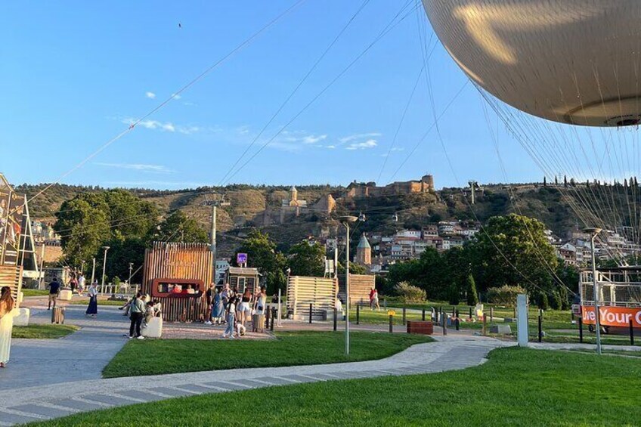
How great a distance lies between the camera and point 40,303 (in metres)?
30.5

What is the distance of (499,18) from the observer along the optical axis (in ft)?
40.6

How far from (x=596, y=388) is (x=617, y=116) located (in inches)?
448

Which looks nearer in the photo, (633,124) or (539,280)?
(633,124)

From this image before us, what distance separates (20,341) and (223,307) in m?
8.77

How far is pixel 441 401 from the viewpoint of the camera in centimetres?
723

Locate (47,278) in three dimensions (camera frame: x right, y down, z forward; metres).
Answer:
(-37.12, 8.86, 69.31)

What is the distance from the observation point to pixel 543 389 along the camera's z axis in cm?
848

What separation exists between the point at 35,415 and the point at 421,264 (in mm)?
59412

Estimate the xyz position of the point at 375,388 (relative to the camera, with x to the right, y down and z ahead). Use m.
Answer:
(0.90, 2.88, 8.36)

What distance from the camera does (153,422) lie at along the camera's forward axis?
225 inches

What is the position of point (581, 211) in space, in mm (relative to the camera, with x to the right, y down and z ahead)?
(10402, -90, 20266)

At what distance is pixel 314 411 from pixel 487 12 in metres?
10.4

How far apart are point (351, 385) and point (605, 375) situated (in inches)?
218

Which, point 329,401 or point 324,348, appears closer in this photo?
point 329,401

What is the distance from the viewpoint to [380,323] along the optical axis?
2680cm

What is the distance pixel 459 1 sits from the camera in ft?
41.9

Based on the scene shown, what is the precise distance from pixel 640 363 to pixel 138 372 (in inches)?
479

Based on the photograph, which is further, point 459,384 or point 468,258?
point 468,258

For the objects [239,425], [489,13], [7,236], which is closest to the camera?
[239,425]

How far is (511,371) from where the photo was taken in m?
11.0

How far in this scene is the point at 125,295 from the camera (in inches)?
1928

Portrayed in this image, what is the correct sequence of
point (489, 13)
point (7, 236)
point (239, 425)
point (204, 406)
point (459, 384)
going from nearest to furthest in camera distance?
point (239, 425) → point (204, 406) → point (459, 384) → point (489, 13) → point (7, 236)
